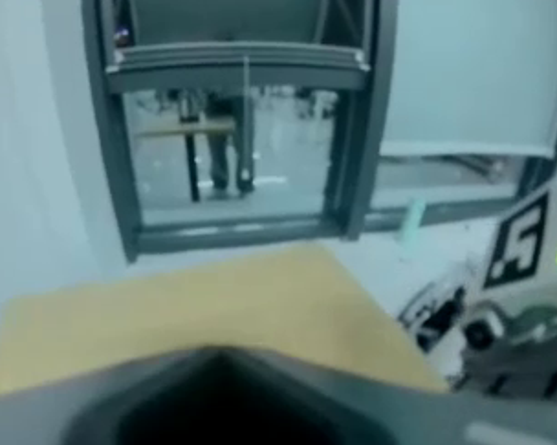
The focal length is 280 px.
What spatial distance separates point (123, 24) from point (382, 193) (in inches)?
57.03

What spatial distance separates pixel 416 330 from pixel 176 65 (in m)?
1.298

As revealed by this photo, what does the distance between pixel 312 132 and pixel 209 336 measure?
1.167 meters

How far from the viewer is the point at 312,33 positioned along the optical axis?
3.218ft

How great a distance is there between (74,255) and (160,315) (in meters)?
0.433

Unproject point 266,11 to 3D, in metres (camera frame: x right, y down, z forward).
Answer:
(-0.014, -0.790, 0.885)

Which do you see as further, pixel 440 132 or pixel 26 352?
pixel 440 132

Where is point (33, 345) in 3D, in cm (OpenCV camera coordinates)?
(-33.9, 18.5, 28.1)

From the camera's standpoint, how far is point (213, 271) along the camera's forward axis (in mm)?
459

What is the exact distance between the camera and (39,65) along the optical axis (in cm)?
37.1

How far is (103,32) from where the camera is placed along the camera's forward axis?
0.568 meters

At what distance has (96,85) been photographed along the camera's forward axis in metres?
0.612

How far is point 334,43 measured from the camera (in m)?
0.968

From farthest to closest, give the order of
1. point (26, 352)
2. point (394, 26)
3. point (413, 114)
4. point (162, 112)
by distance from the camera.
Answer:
point (162, 112) → point (413, 114) → point (394, 26) → point (26, 352)

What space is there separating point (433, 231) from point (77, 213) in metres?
1.462

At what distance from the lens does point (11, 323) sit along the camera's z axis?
296 millimetres

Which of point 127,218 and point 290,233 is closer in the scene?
point 127,218

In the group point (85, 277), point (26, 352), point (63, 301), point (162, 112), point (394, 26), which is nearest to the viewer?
point (26, 352)

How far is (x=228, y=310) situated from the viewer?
1.294 ft

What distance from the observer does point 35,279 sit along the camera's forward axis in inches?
23.53

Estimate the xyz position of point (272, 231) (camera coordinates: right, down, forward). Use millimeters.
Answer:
(-25, 37, 1123)

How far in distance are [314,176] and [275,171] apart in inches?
7.85

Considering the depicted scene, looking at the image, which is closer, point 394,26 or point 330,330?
point 330,330
